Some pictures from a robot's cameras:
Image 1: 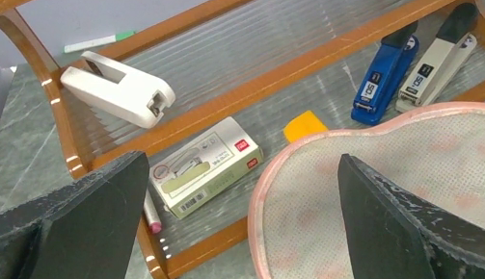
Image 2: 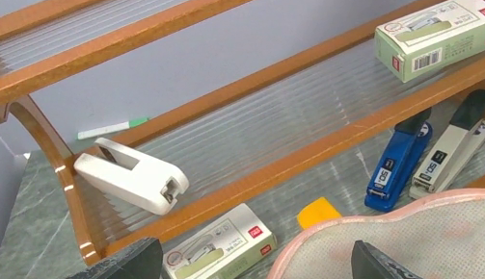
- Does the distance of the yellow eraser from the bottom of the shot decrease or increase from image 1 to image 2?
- decrease
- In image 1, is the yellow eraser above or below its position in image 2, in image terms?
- above
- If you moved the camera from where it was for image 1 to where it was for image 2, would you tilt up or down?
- up
